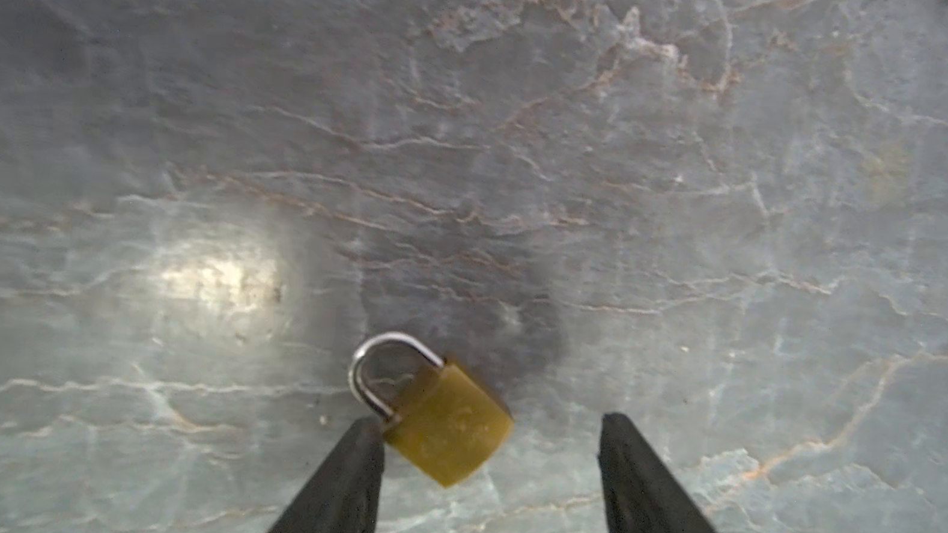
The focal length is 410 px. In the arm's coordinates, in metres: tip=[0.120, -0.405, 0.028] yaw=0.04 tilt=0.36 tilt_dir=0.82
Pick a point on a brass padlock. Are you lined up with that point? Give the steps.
Brass padlock: at (443, 420)
Going straight down, the gripper lands at: (473, 426)
Error right in the image ≈ -0.007 m
Error up in the image ≈ 0.002 m
Image right, in the arm's axes = (cos(yaw), sin(yaw)) = (cos(0.04), sin(0.04)) = (0.999, 0.040)
Image up, in the arm's axes = (-sin(yaw), cos(yaw)) = (-0.040, 0.999)
Move = error right × image right + error up × image up = -0.007 × (0.999, 0.040) + 0.002 × (-0.040, 0.999) = (-0.007, 0.002) m
New position = tip + move = (0.120, -0.405) + (-0.007, 0.002) = (0.113, -0.403) m
Length of the move = √((-0.007)² + 0.002²) = 0.007 m
Lined up (within 0.02 m)? 0.007 < 0.02, so yes
